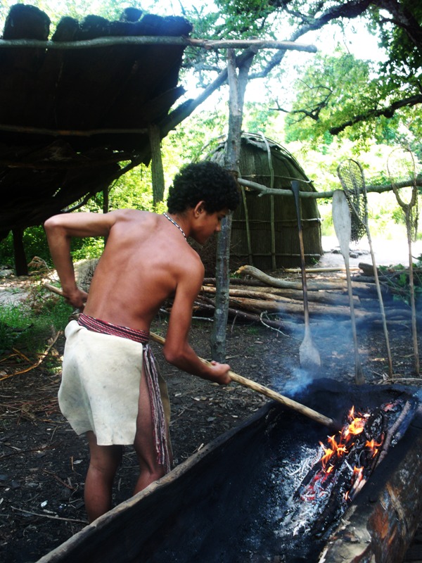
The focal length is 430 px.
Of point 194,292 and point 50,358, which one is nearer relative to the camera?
point 194,292

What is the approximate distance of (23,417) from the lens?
3.97 metres

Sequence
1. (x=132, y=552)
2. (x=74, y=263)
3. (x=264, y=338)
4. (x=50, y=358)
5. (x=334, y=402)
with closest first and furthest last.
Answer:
(x=132, y=552) → (x=334, y=402) → (x=50, y=358) → (x=264, y=338) → (x=74, y=263)

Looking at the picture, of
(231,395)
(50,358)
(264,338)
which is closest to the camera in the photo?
(231,395)

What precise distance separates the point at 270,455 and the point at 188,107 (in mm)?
3386

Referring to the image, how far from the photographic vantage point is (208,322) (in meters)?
7.06

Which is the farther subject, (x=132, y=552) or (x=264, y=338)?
(x=264, y=338)

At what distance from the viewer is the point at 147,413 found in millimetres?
2119

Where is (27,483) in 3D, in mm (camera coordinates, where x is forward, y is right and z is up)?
(2969, -1251, -1376)

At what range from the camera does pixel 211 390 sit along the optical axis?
4.59 meters

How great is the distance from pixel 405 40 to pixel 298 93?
15.6ft

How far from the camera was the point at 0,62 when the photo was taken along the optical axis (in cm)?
308

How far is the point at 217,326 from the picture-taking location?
4793mm

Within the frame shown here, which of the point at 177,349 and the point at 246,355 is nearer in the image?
the point at 177,349

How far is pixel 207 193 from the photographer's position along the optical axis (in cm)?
222

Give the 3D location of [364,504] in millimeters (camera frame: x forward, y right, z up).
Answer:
(1840, 650, -942)

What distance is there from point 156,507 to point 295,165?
1150cm

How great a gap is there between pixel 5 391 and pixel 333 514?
11.4 feet

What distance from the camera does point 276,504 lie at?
2.59 metres

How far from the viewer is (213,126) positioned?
12.5 m

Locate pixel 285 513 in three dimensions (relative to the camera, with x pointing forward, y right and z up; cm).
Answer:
(254, 44, -136)

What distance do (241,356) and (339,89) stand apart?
8080 millimetres

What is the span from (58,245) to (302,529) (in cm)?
203
